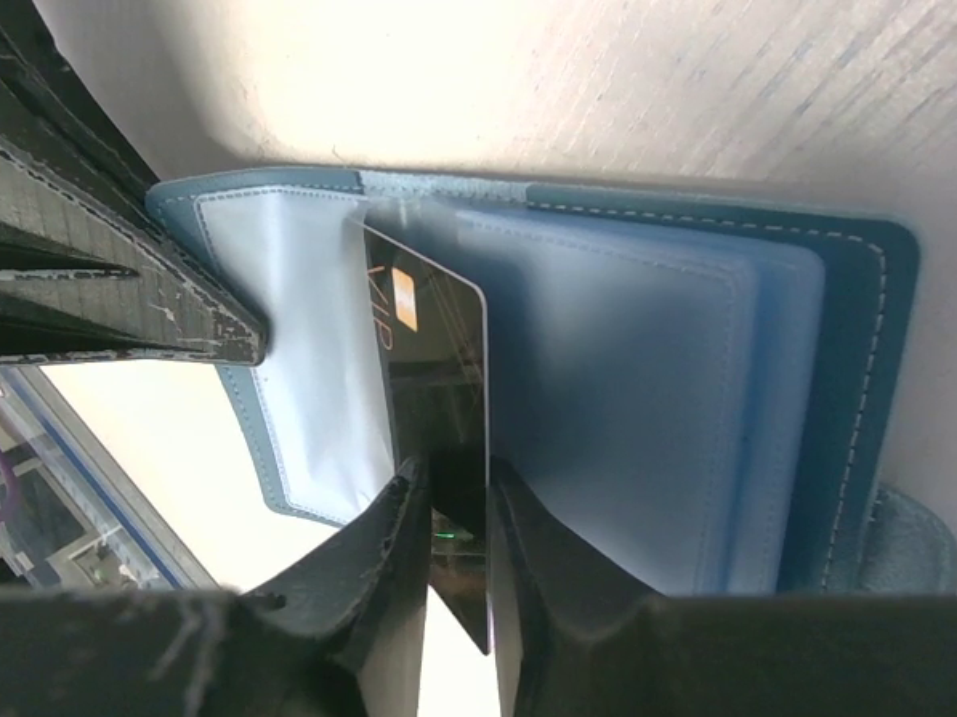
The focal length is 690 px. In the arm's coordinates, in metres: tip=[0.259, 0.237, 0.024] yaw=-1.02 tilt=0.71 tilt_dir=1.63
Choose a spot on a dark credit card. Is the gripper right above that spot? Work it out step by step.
Dark credit card: pixel (441, 401)
Spot straight below the gripper: (454, 467)
Offset right in the picture ≈ -0.003 m
Offset up in the picture ≈ 0.016 m
Picture right, in the arm's axes = (cos(yaw), sin(yaw)) = (cos(-1.02), sin(-1.02)) = (0.523, -0.852)
Picture up, in the arm's axes = (-sin(yaw), cos(yaw)) = (0.852, 0.523)
Move = offset right * picture right + offset up * picture up = -0.003 * (0.523, -0.852) + 0.016 * (0.852, 0.523) = (0.012, 0.011) m
New position = tip + move = (0.259, 0.237) + (0.012, 0.011) = (0.271, 0.248) m
Distance to move = sqrt(0.012^2 + 0.011^2) = 0.016 m
Lined up (within 0.02 m)? 0.016 < 0.02, so yes
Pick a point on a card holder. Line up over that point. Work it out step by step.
Card holder: pixel (682, 369)
Spot straight below the gripper: (454, 467)
Offset right in the picture ≈ 0.042 m
Offset up in the picture ≈ 0.035 m
Picture right, in the arm's axes = (cos(yaw), sin(yaw)) = (cos(-1.02), sin(-1.02)) = (0.523, -0.852)
Picture up, in the arm's axes = (-sin(yaw), cos(yaw)) = (0.852, 0.523)
Move = offset right * picture right + offset up * picture up = 0.042 * (0.523, -0.852) + 0.035 * (0.852, 0.523) = (0.052, -0.017) m
New position = tip + move = (0.259, 0.237) + (0.052, -0.017) = (0.311, 0.220) m
Distance to move = sqrt(0.052^2 + (-0.017)^2) = 0.055 m
Already lined up (within 0.02 m)? 0.055 >= 0.02, so no
